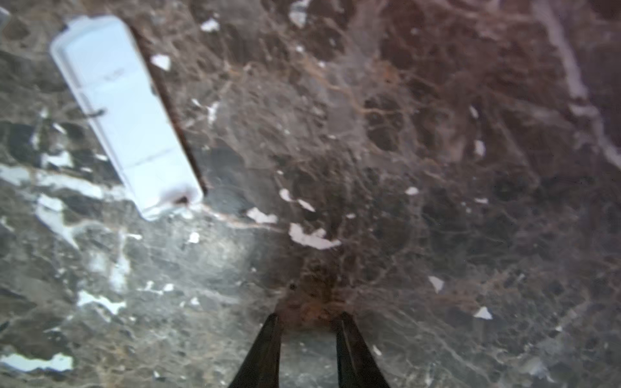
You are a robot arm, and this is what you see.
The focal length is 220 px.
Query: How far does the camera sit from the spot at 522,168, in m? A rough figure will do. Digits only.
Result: 0.09
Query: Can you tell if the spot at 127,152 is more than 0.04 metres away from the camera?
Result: yes
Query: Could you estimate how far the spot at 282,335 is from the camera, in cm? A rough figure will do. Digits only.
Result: 10
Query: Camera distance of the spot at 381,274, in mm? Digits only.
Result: 93
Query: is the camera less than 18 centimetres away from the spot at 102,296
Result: yes
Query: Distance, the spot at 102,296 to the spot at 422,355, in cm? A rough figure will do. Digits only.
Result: 15
